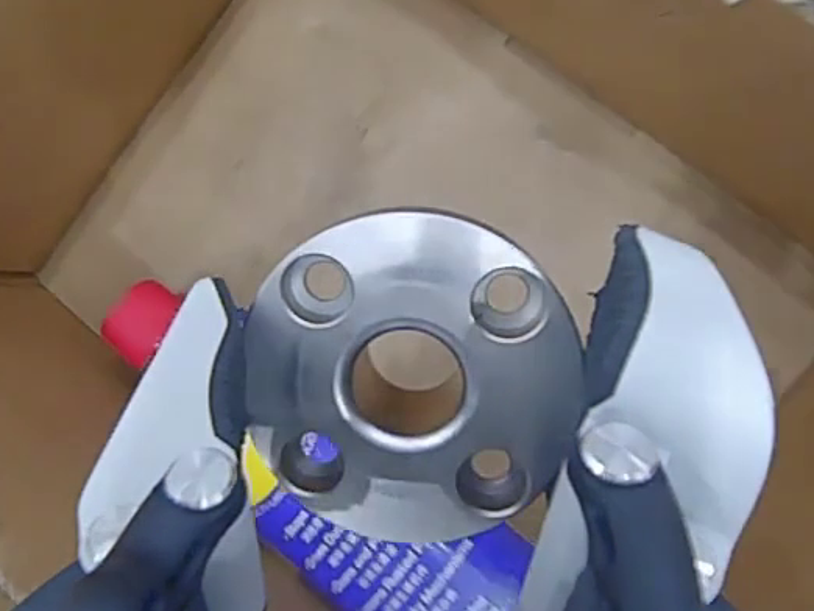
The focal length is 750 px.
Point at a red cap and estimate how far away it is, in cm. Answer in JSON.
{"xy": [138, 320], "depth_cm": 29.9}
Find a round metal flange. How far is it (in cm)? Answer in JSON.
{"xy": [429, 275], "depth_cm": 10.7}
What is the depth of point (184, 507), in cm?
9.0
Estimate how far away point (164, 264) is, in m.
0.347
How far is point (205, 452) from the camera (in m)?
0.095
